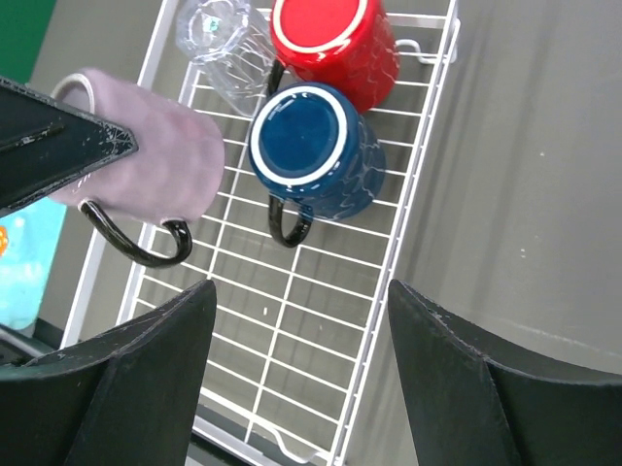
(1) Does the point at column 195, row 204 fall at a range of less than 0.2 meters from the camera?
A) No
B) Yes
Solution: A
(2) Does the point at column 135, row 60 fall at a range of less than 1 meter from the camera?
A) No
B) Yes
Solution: B
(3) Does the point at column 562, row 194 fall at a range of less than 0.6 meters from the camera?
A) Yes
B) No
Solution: A
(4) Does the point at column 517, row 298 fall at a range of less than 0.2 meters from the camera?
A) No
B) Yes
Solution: A
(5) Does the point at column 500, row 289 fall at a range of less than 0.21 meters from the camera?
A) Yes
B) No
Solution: B
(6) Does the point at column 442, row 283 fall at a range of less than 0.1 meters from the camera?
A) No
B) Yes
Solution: A
